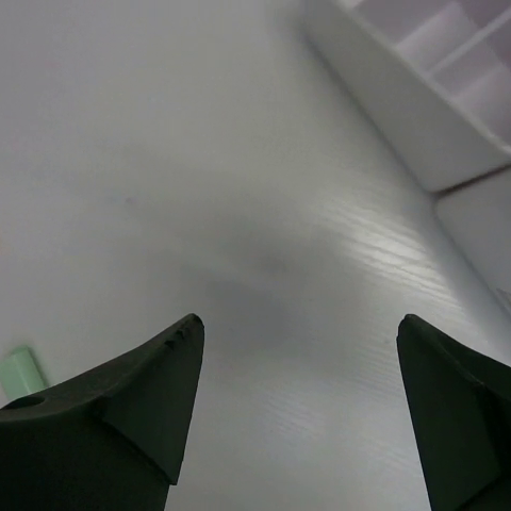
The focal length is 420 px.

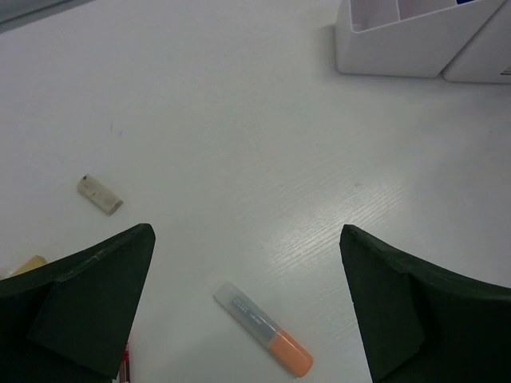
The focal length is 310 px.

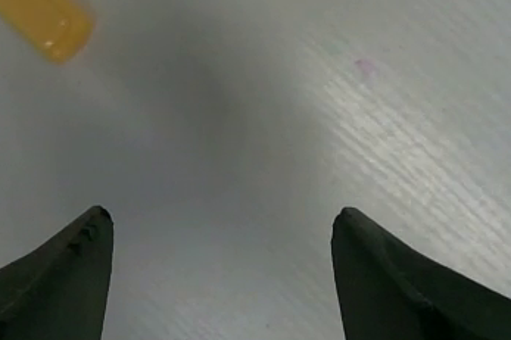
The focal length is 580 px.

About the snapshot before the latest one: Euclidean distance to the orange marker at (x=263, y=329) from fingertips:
8 inches.
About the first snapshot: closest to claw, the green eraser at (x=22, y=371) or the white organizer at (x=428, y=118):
The white organizer.
